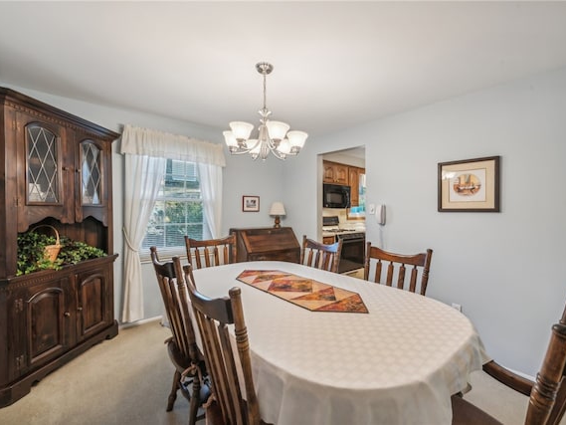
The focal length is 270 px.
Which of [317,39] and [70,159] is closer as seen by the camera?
[317,39]

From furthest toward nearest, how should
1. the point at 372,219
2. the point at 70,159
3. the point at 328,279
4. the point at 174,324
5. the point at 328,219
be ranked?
1. the point at 328,219
2. the point at 372,219
3. the point at 70,159
4. the point at 328,279
5. the point at 174,324

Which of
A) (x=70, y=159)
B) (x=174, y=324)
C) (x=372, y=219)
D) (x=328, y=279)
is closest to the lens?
(x=174, y=324)

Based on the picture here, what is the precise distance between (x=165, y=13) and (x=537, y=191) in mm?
2791

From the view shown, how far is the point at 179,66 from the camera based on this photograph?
80.1 inches

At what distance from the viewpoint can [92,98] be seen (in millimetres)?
2656

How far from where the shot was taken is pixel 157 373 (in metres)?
2.19

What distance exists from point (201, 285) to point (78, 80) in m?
1.96

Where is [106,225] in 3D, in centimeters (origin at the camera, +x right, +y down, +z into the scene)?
(-171, 13, 272)

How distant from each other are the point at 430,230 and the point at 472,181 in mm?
586

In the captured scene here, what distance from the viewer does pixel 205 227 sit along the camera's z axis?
3.64m

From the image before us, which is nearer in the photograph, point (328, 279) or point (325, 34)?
point (325, 34)

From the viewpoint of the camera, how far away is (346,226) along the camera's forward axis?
5659 mm

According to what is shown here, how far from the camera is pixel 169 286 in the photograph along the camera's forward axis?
1412 mm

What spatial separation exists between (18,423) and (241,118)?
9.78 ft

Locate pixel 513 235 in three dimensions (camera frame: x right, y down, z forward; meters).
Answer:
(1.87, 0.19, 2.15)

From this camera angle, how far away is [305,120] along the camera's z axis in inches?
127

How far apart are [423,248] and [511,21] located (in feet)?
6.24

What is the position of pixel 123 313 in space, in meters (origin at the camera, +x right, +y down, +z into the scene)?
(-1.67, 1.06, 2.94)

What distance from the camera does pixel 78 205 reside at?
2.39 metres

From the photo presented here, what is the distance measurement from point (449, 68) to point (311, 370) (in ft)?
7.28

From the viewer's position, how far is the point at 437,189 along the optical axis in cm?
261

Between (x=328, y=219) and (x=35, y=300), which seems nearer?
(x=35, y=300)
